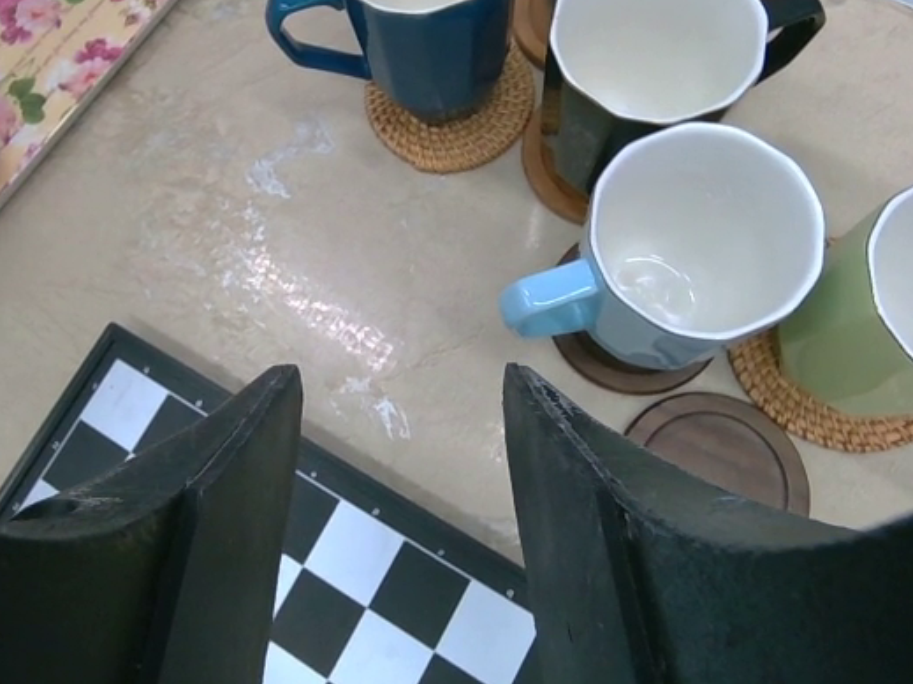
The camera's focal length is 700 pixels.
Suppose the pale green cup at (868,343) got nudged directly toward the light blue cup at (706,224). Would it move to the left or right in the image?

Left

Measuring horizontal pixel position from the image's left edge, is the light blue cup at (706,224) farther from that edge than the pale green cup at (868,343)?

No

